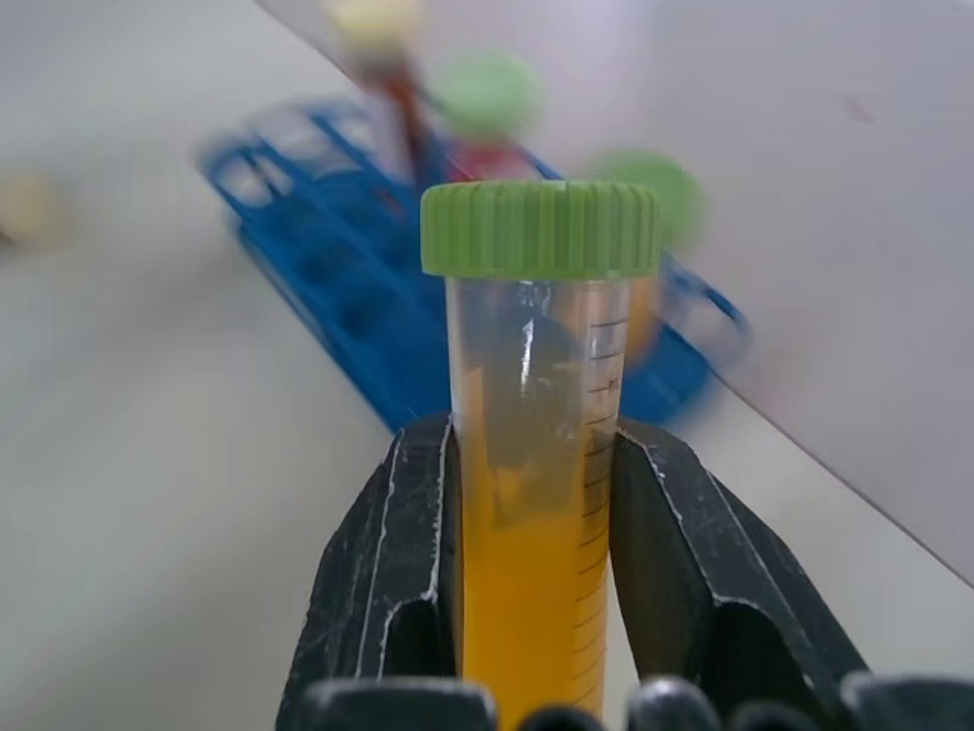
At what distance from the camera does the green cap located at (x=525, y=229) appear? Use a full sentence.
The estimated depth of the green cap located at (x=525, y=229) from the camera is 7.6 centimeters.

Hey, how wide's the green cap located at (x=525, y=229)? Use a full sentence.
From the image, the width of the green cap located at (x=525, y=229) is estimated at 1.2 centimeters.

